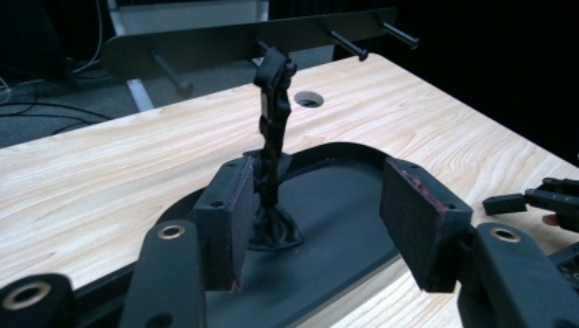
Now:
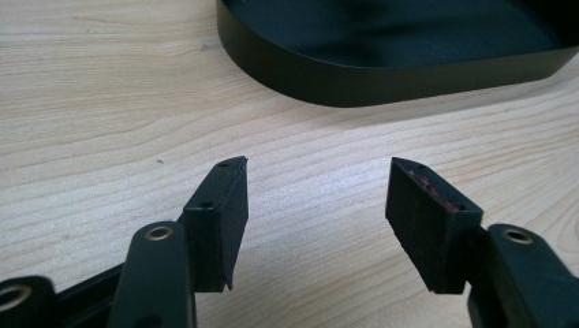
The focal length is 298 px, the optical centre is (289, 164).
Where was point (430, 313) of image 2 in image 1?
out of view
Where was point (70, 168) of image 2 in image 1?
out of view
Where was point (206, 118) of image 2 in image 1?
out of view
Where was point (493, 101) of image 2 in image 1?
[369, 296]
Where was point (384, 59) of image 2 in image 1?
[283, 282]
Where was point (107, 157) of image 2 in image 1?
out of view
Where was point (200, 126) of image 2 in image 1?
out of view
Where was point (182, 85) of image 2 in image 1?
out of view
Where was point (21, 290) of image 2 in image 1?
on the gripper
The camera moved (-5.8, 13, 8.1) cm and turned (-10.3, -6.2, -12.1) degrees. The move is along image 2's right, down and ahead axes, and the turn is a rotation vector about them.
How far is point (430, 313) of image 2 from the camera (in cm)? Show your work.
Match in image 1: out of view, so can't triangulate
Depth by eye ≈ 12.1 cm
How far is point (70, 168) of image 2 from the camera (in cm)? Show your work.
Match in image 1: out of view, so can't triangulate
Depth by eye ≈ 13.1 cm
